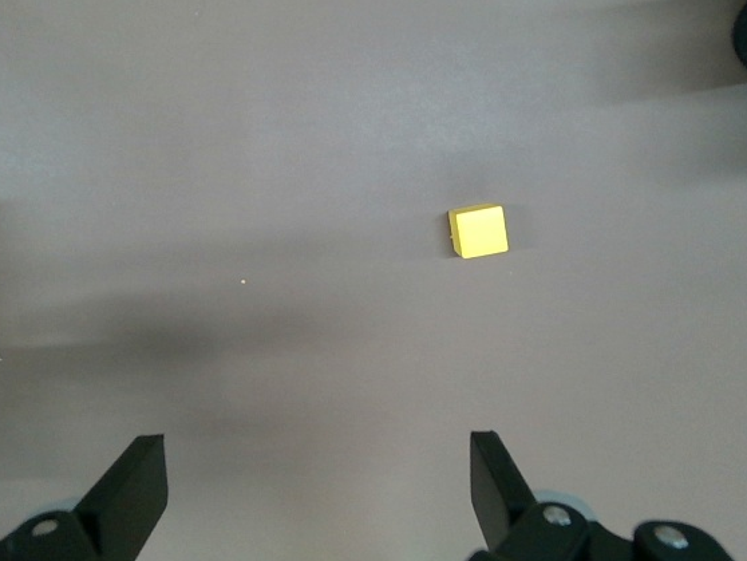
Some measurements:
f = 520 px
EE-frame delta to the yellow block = 14.8 centimetres right, 3.9 centimetres up and 39.1 centimetres forward.
